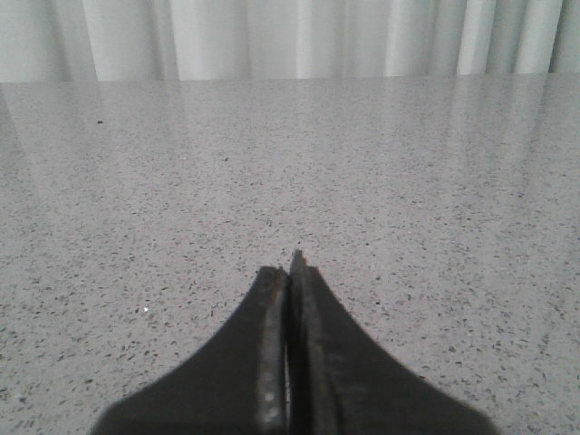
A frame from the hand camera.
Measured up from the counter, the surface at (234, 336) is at nine centimetres.
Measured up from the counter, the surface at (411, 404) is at nine centimetres.
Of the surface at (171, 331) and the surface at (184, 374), the surface at (184, 374) is higher.
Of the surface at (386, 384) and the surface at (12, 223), the surface at (12, 223) is lower.
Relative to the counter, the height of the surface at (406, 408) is nine centimetres.
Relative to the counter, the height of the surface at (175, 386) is nine centimetres.
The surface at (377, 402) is nine centimetres above the counter.
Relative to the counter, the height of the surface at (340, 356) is nine centimetres.
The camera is fifteen centimetres above the counter.
